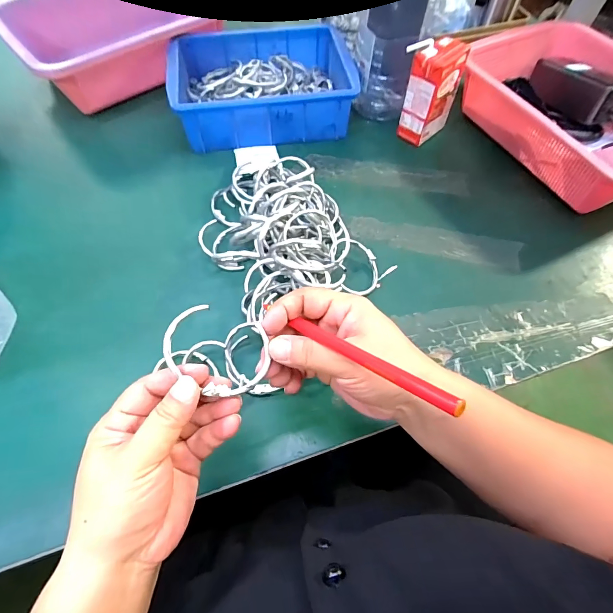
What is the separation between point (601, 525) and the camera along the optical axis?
23.1 cm

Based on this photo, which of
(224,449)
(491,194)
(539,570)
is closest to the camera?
(539,570)

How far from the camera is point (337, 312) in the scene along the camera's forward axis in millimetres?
245

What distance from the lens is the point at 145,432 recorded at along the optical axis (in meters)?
0.205

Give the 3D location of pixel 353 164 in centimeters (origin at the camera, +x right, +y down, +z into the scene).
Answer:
(6.4, -19.5, 49.7)

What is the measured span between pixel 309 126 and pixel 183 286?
278 mm

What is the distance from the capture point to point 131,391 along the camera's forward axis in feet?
0.753

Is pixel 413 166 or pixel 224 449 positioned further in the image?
pixel 413 166

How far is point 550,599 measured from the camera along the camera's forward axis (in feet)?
0.549

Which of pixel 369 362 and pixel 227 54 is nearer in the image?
pixel 369 362

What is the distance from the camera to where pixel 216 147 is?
500mm

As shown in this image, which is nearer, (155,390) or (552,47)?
(155,390)

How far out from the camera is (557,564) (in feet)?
0.616

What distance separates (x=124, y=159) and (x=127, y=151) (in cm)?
1.7

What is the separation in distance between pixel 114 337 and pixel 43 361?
67 millimetres

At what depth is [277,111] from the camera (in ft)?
1.536

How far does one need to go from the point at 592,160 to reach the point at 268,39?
460 millimetres

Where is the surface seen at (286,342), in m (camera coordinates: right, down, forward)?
(-0.013, 0.023, 0.237)

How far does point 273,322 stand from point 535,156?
43.1 centimetres

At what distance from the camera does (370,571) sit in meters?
0.186

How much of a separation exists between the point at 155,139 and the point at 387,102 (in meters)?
0.344

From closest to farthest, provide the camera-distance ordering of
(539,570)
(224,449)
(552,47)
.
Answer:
1. (539,570)
2. (224,449)
3. (552,47)

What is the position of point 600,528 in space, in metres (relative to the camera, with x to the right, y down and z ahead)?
(0.187, 0.141, 0.230)
